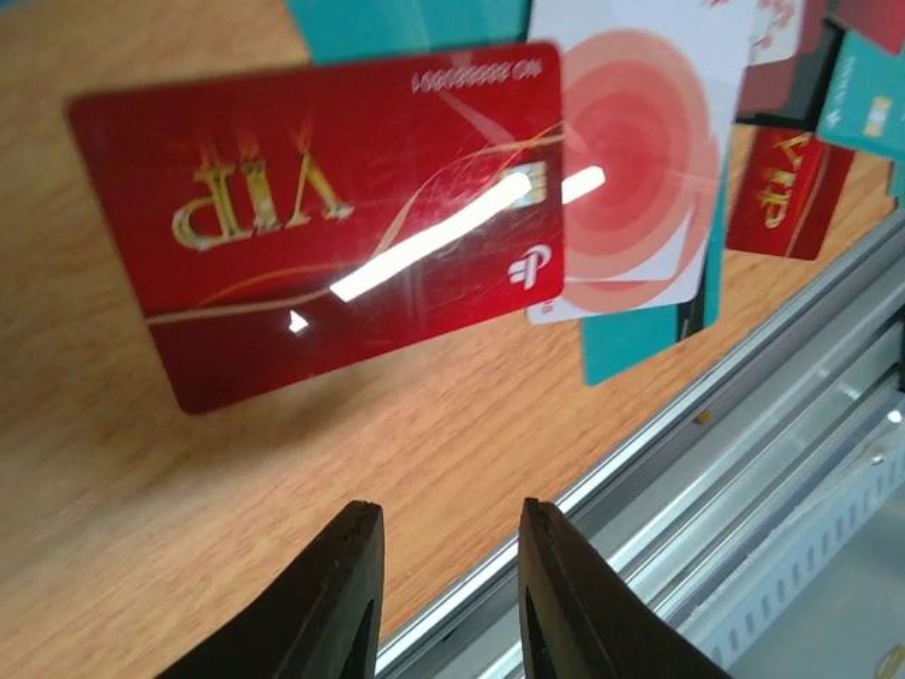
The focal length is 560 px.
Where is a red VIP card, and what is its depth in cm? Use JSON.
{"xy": [313, 219], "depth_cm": 9.8}
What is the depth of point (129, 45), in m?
0.078
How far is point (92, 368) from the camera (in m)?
0.089
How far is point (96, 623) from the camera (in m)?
0.104
